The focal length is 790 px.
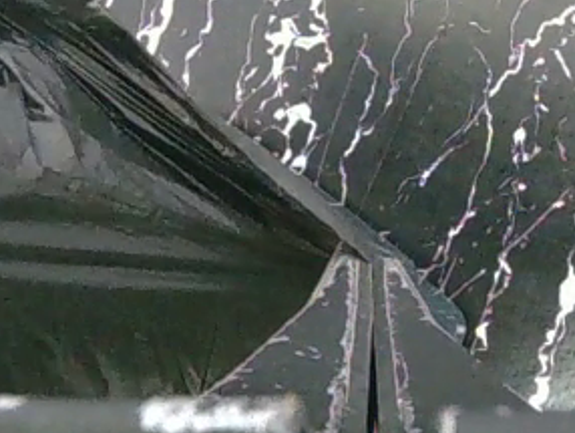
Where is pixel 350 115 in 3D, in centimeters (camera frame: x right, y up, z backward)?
(3.8, 5.9, -45.7)

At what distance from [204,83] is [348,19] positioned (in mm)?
105

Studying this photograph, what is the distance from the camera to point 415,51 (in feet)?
1.456

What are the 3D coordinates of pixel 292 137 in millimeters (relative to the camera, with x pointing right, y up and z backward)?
(4, 47, -473)

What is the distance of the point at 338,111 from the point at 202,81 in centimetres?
10.2

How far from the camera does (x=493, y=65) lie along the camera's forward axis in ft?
1.377

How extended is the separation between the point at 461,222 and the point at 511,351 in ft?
0.236

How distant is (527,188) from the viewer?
0.401 metres

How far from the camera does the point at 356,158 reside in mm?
451

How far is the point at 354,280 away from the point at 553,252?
0.947 feet

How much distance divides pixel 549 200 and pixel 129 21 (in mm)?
315

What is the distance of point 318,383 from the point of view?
0.088m

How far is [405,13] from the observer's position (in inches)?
17.76

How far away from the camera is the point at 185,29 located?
0.526 meters

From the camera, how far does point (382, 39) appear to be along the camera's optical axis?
0.455 metres

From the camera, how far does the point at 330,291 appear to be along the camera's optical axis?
0.397ft

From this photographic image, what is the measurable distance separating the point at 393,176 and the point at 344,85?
0.065 metres

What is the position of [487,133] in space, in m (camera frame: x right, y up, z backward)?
(0.108, 0.045, -0.416)
